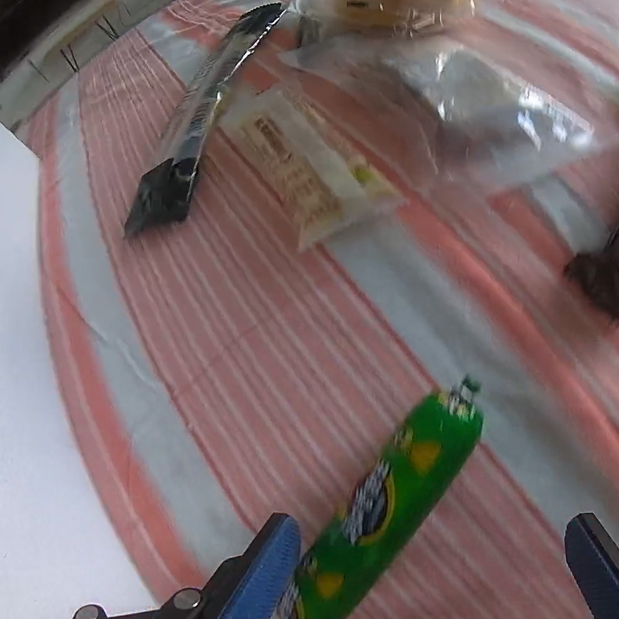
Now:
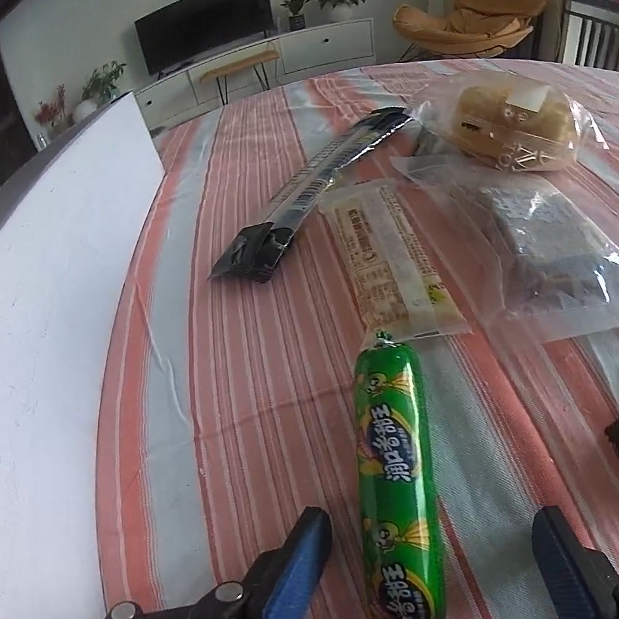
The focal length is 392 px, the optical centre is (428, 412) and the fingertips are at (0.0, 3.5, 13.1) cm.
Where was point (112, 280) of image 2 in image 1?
[28, 289]
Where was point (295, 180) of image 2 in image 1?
[180, 109]
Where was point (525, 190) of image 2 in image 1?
[429, 53]
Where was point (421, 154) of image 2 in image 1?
[307, 43]
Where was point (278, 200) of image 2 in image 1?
[169, 135]
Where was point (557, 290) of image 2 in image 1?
[487, 143]
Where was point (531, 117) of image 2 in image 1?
out of view
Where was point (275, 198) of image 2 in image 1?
[165, 134]
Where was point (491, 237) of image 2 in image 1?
[406, 106]
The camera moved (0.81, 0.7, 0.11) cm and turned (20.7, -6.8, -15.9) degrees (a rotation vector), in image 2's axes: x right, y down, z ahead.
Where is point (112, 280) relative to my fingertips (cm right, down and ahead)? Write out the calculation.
In image 1: (28, 289)
Lens distortion: too large to triangulate
Estimated depth: about 17.0 cm
Right of the camera: about -19.4 cm
Down from the camera: about -8.1 cm
From the fingertips = (right, down, depth) - fingertips = (-19.4, -8.1, 17.0) - (0.0, 3.5, 13.1) = (-19.4, -11.6, 3.9) cm
Between the fingers? no
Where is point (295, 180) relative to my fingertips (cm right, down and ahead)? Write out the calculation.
In image 1: (180, 109)
Lens distortion: too large to triangulate
Estimated depth: about 20.2 cm
Right of the camera: about -8.3 cm
Down from the camera: about -14.4 cm
From the fingertips = (right, down, depth) - fingertips = (-8.3, -14.4, 20.2) - (0.0, 3.5, 13.1) = (-8.3, -17.9, 7.1) cm
Between the fingers? no
